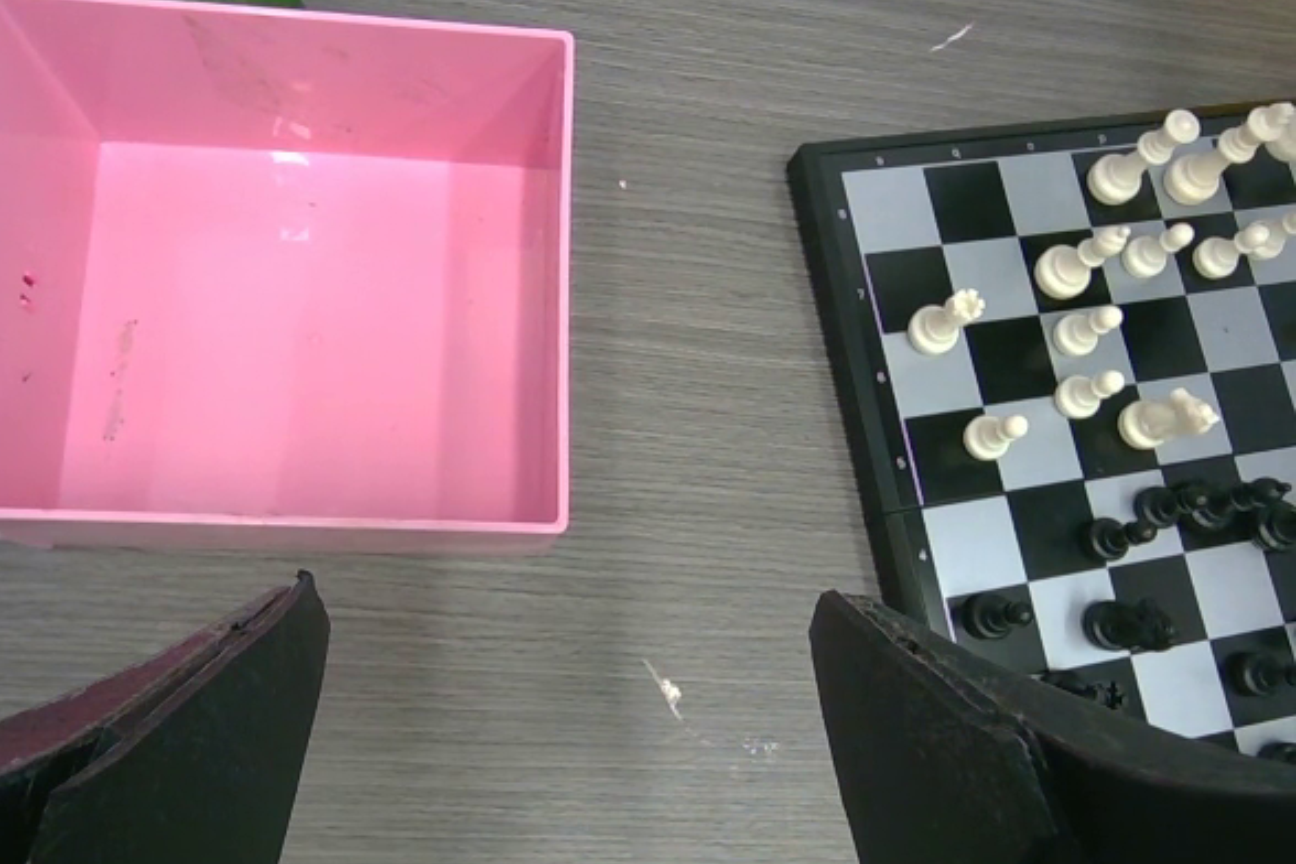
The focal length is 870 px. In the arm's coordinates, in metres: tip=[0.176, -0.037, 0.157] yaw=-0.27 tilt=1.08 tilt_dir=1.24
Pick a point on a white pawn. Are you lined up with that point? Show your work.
White pawn: pixel (990, 437)
Where the gripper would land if lowered vertically: (527, 650)
Offset right in the picture ≈ 0.157 m
Offset up in the picture ≈ 0.070 m
Picture right, in the arm's axes = (cos(yaw), sin(yaw)) = (cos(-0.27), sin(-0.27)) = (0.964, -0.267)
Picture up, in the arm's axes = (-sin(yaw), cos(yaw)) = (0.267, 0.964)
Move = offset right · picture right + offset up · picture up = 0.157 · (0.964, -0.267) + 0.070 · (0.267, 0.964) = (0.170, 0.026) m
Goal = tip + move = (0.176, -0.037) + (0.170, 0.026) = (0.346, -0.011) m
Length of the move = √(0.170² + 0.026²) = 0.172 m
Lined up (within 0.02 m)? 0.172 ≥ 0.02, so no
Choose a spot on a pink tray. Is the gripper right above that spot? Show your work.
Pink tray: pixel (245, 294)
Where the gripper would land if lowered vertically: (527, 650)
Offset right in the picture ≈ -0.099 m
Offset up in the picture ≈ 0.120 m
Picture right, in the arm's axes = (cos(yaw), sin(yaw)) = (cos(-0.27), sin(-0.27)) = (0.964, -0.267)
Picture up, in the arm's axes = (-sin(yaw), cos(yaw)) = (0.267, 0.964)
Move = offset right · picture right + offset up · picture up = -0.099 · (0.964, -0.267) + 0.120 · (0.267, 0.964) = (-0.063, 0.142) m
Goal = tip + move = (0.176, -0.037) + (-0.063, 0.142) = (0.113, 0.105) m
Length of the move = √((-0.063)² + 0.142²) = 0.155 m
Lined up (within 0.02 m)? 0.155 ≥ 0.02, so no
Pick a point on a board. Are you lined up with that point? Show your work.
Board: pixel (911, 219)
Where the gripper would land if lowered vertically: (527, 650)
Offset right in the picture ≈ 0.139 m
Offset up in the picture ≈ 0.156 m
Picture right, in the arm's axes = (cos(yaw), sin(yaw)) = (cos(-0.27), sin(-0.27)) = (0.964, -0.267)
Picture up, in the arm's axes = (-sin(yaw), cos(yaw)) = (0.267, 0.964)
Move = offset right · picture right + offset up · picture up = 0.139 · (0.964, -0.267) + 0.156 · (0.267, 0.964) = (0.176, 0.113) m
Goal = tip + move = (0.176, -0.037) + (0.176, 0.113) = (0.352, 0.076) m
Length of the move = √(0.176² + 0.113²) = 0.209 m
Lined up (within 0.02 m)? 0.209 ≥ 0.02, so no
